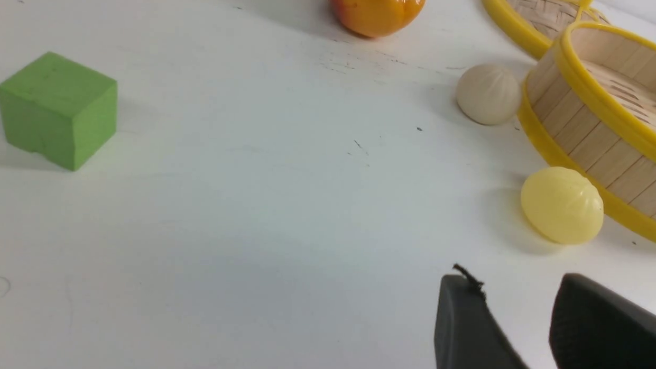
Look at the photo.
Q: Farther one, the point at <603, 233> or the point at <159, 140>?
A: It's the point at <603, 233>.
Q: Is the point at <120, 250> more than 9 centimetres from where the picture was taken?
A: Yes
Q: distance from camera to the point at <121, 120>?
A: Maybe 25.6 centimetres.
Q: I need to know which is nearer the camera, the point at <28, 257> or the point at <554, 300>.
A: Closer: the point at <554, 300>
